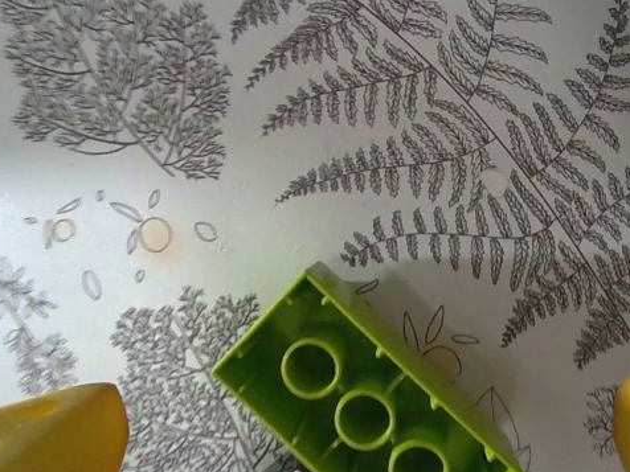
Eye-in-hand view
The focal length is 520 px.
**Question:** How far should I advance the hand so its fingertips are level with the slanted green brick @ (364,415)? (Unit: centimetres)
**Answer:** 1.6 cm

